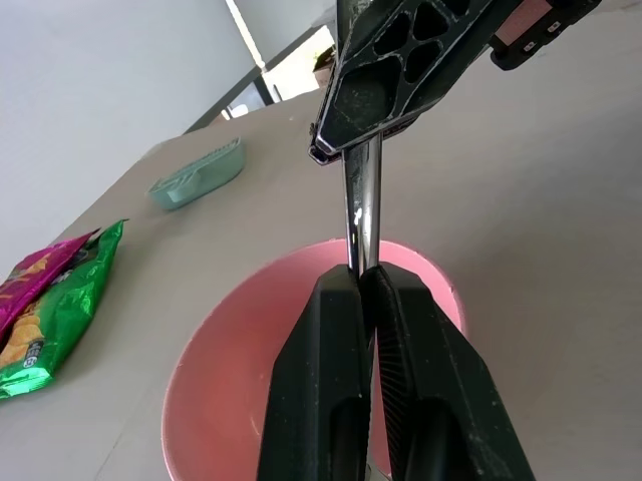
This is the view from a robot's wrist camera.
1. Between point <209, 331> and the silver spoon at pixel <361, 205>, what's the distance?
That's roughly 0.131 metres.
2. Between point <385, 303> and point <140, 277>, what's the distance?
That's roughly 0.362 metres.
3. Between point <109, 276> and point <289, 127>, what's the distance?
That's roughly 0.284 metres.
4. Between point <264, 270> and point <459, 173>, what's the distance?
That's roughly 0.168 metres.
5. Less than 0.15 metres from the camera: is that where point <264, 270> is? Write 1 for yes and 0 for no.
0
